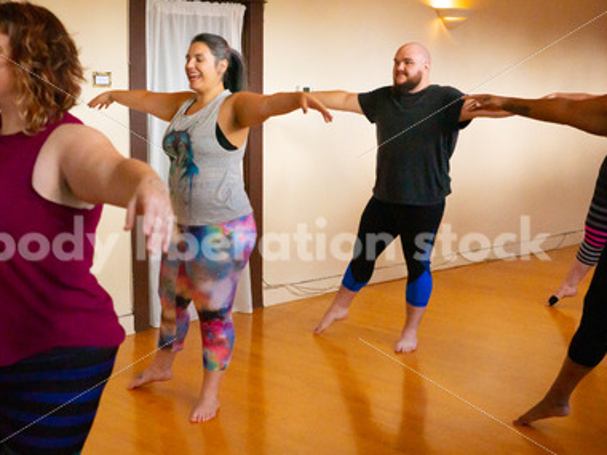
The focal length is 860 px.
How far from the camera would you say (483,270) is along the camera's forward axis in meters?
6.21

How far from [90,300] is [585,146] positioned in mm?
6708

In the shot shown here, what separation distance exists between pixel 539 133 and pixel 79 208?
601 cm

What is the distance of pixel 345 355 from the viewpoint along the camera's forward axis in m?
3.98

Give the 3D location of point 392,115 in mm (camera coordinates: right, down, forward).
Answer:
(390, -493, 3828)

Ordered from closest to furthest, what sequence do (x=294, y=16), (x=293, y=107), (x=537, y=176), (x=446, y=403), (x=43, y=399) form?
(x=43, y=399)
(x=293, y=107)
(x=446, y=403)
(x=294, y=16)
(x=537, y=176)

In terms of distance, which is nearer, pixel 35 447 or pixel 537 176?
pixel 35 447

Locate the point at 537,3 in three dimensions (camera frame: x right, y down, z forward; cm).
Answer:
(185, -177, 694)

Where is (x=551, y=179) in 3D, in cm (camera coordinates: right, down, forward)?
(205, -39, 722)

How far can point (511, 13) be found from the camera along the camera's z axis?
22.0 feet

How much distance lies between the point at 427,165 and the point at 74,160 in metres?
2.58

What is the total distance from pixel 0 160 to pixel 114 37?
2.86 m

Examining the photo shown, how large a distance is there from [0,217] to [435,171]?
269 cm

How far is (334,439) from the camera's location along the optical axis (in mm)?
2923

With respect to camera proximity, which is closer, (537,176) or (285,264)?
(285,264)

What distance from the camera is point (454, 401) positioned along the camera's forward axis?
3.34 metres

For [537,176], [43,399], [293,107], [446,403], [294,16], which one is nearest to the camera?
[43,399]

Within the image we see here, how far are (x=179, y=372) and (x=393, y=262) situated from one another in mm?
2509

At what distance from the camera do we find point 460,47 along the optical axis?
6.26 meters

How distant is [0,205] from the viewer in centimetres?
140

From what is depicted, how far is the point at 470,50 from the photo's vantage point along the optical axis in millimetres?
6344

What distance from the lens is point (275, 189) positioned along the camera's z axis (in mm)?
5051
